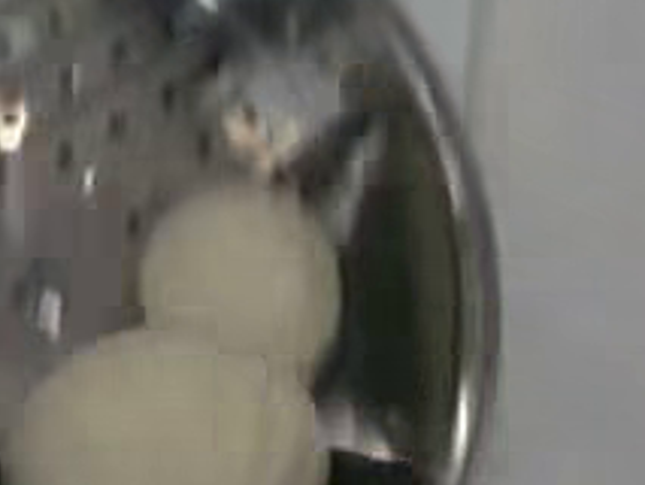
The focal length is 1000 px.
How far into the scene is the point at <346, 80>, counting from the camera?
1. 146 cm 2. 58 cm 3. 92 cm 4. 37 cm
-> 4
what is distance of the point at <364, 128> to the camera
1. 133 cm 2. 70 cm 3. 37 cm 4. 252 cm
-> 3
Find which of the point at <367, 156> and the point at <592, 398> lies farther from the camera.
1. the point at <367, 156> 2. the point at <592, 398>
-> 2
